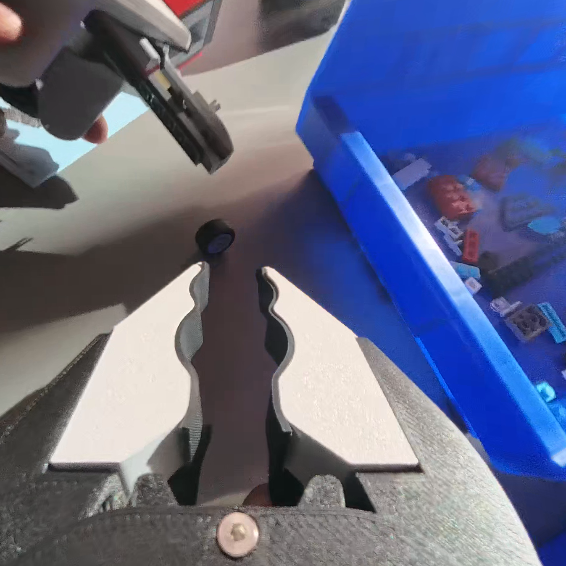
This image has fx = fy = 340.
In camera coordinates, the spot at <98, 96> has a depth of 176 mm.
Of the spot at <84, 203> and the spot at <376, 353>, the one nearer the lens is the spot at <376, 353>.
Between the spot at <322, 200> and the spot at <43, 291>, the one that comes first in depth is the spot at <43, 291>.
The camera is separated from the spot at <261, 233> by 207 mm.
